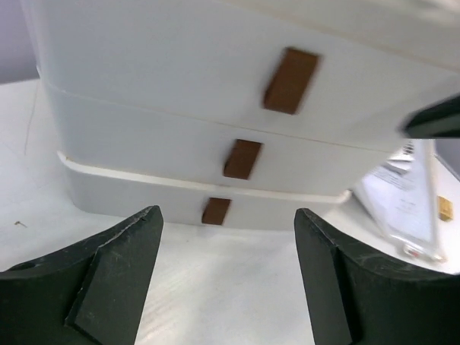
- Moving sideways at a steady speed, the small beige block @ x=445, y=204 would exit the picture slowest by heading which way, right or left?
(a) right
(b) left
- b
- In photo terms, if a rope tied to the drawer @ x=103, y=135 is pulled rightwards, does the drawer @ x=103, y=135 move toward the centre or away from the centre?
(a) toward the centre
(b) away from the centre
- a
